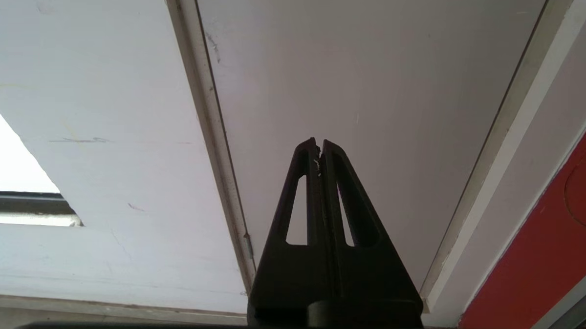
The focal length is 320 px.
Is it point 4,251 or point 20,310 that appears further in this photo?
point 20,310

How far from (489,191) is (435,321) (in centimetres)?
58.5

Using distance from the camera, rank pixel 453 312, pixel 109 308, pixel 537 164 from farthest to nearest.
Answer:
1. pixel 109 308
2. pixel 453 312
3. pixel 537 164

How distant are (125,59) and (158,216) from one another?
0.413 m

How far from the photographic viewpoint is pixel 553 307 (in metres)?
0.583

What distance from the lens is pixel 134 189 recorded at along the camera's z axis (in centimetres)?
73.6

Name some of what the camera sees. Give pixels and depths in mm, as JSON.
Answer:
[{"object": "plain white door", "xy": [358, 106], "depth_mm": 582}]

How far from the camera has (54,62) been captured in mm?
538

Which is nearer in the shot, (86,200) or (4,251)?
(86,200)

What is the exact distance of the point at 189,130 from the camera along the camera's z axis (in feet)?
1.999

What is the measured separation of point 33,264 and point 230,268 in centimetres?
68.2

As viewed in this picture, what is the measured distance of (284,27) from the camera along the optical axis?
1.649 ft

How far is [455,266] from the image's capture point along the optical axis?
0.813 m

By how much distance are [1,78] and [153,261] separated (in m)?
0.596

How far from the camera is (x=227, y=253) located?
2.869ft

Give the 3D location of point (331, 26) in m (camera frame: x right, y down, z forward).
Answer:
(0.060, -0.218, 0.496)

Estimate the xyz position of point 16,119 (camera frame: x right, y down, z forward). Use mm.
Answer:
(-561, -90, 630)

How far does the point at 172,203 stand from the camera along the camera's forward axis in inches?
29.75
